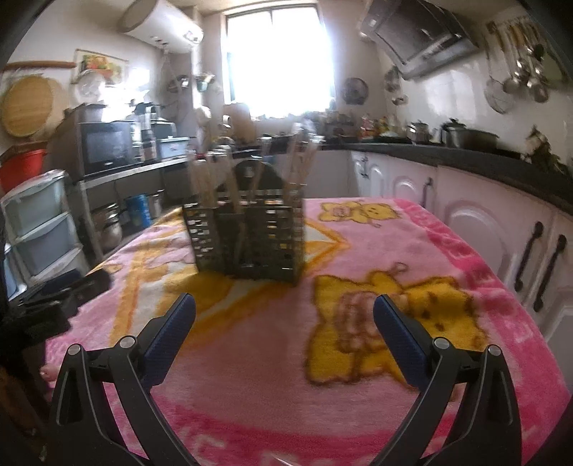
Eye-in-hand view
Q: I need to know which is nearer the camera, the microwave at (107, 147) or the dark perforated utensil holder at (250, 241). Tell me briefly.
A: Going with the dark perforated utensil holder.
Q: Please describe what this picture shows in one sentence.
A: The picture shows a kitchen in which a dark perforated container holding wooden utensils stands on a pink and yellow patterned cloth, with black gripper jaws visible in the foreground.
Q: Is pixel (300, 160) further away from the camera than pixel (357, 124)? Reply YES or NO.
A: NO.
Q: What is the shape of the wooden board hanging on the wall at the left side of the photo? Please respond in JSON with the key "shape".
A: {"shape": "round"}
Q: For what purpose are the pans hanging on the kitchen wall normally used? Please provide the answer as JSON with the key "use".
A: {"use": "cooking food"}
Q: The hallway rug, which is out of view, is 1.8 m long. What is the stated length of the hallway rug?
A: The hallway rug is stated to be 1.8 m long.
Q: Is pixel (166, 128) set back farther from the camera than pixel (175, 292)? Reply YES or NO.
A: YES.
